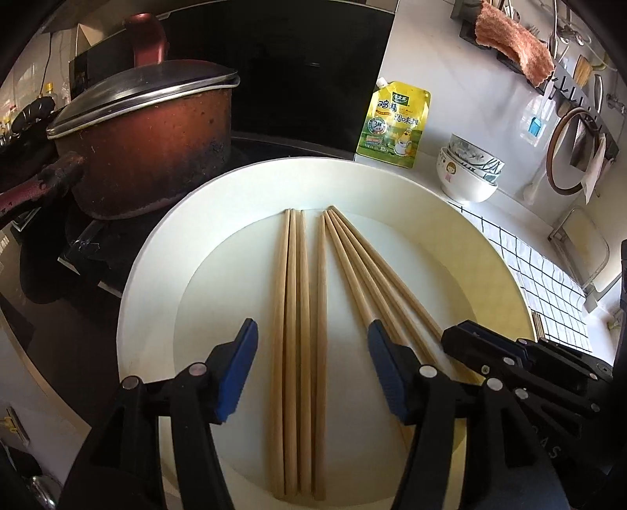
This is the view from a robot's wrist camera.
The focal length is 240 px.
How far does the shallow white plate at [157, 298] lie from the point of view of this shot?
About 124 millimeters.
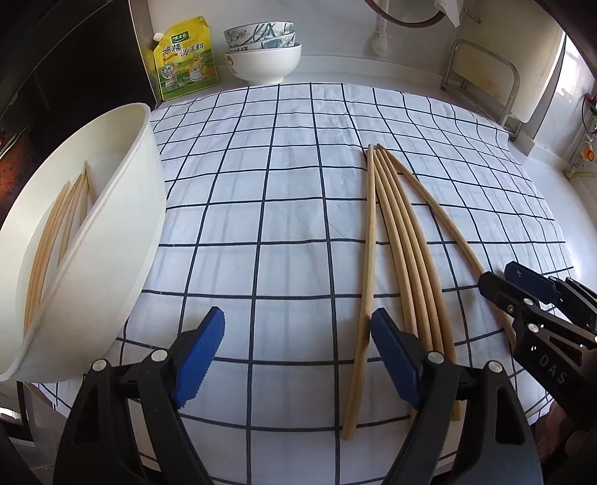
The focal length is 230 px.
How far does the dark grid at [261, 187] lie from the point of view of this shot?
About 182 millimeters.
